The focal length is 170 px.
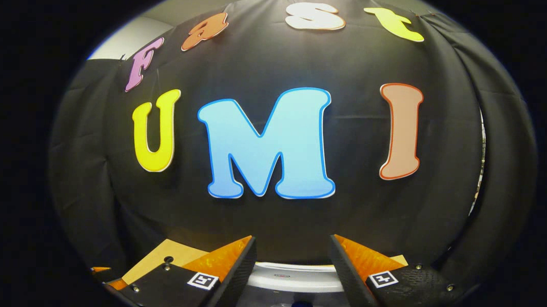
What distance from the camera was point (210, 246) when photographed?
1.657 feet

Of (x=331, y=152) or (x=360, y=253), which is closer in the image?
(x=360, y=253)

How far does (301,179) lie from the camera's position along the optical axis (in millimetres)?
371

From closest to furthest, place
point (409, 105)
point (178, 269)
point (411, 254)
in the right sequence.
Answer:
point (178, 269)
point (409, 105)
point (411, 254)

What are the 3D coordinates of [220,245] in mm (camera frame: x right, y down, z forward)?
(-204, 368, 487)

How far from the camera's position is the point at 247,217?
43.1 centimetres

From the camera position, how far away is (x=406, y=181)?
0.348 m

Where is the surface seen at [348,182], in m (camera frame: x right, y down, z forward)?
(0.183, 0.077, 0.367)

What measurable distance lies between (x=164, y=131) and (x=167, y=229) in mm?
475

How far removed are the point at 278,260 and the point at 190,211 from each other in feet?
1.165

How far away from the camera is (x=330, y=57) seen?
1.092 feet

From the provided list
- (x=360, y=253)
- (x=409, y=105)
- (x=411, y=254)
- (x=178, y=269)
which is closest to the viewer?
(x=178, y=269)

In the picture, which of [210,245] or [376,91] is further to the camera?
[210,245]

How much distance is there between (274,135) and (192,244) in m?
0.610

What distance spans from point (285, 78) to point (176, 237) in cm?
79.1

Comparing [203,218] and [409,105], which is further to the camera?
[203,218]

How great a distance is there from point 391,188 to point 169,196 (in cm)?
71.4

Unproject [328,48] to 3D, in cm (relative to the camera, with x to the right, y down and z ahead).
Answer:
(12.9, -31.9, 33.1)

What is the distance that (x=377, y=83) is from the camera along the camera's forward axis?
0.316 metres

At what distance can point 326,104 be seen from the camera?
341 millimetres

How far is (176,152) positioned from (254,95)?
11.93 inches

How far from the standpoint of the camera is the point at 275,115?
1.196 feet

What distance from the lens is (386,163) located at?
34.3 centimetres
